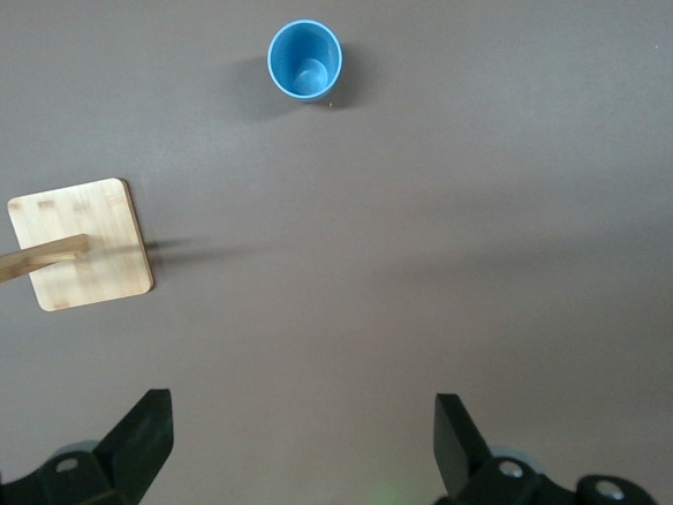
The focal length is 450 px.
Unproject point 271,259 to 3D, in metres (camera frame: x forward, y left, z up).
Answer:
(0.614, 0.089, -0.010)

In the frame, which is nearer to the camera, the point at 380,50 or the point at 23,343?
the point at 380,50

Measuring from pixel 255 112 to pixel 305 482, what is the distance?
0.55 m

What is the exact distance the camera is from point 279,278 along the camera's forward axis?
619mm

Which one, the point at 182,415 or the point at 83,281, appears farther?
the point at 182,415

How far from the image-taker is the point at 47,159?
58.3cm

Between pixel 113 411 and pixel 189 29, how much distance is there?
54.3 centimetres

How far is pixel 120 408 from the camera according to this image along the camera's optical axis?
2.136 feet

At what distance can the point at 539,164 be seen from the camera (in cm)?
59.6

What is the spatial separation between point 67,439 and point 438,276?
598 mm

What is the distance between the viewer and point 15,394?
0.64 meters

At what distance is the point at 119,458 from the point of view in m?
0.12

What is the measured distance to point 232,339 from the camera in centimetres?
63.4

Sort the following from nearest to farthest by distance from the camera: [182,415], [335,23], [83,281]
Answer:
[335,23], [83,281], [182,415]

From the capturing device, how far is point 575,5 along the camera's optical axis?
55.9 cm

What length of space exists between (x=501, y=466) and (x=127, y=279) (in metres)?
0.60

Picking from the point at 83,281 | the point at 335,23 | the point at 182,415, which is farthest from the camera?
the point at 182,415

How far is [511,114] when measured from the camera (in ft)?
1.91

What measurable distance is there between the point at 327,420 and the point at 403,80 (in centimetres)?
48.8

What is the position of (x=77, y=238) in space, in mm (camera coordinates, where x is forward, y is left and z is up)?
(577, 339, 19)

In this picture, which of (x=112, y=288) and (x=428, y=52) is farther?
(x=112, y=288)

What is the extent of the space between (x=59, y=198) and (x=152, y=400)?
55.8cm

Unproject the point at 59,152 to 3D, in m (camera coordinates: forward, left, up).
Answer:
(0.582, 0.367, 0.132)
